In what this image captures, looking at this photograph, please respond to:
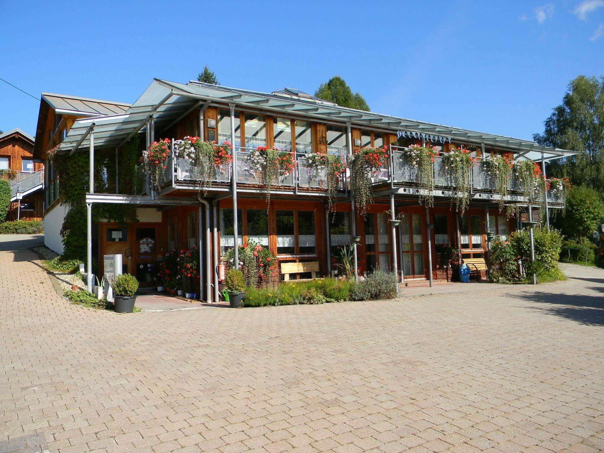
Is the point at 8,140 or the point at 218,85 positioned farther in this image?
the point at 8,140

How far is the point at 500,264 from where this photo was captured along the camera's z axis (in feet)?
52.1

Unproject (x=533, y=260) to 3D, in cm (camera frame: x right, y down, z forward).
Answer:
(784, 115, 1526)

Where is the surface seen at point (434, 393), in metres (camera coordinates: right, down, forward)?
(1.39, 1.75, 4.72)

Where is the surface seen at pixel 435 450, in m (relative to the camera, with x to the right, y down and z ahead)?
(1.02, 1.72, 3.45)

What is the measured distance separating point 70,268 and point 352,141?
32.8ft

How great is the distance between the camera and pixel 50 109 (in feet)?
59.9

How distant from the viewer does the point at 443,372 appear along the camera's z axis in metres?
5.43

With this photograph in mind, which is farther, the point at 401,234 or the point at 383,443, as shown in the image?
the point at 401,234

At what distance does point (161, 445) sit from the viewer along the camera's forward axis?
3566mm

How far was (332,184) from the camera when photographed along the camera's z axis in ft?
43.0

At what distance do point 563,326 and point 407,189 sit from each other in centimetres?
605

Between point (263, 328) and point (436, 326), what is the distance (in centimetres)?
314

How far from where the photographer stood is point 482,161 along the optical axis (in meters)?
15.0

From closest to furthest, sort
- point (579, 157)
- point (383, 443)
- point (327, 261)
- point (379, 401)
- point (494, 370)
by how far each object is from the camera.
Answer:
point (383, 443) → point (379, 401) → point (494, 370) → point (327, 261) → point (579, 157)

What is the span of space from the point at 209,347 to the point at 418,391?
3.25 meters

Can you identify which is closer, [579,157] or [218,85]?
[218,85]

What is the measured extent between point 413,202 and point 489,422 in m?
12.1

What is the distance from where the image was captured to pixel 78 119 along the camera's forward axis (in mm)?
12320

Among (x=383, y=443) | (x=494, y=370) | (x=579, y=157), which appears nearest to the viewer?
(x=383, y=443)

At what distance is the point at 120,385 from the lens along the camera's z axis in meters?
5.05

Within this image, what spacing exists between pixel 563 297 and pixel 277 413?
1061 cm

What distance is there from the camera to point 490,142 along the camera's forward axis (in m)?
18.4
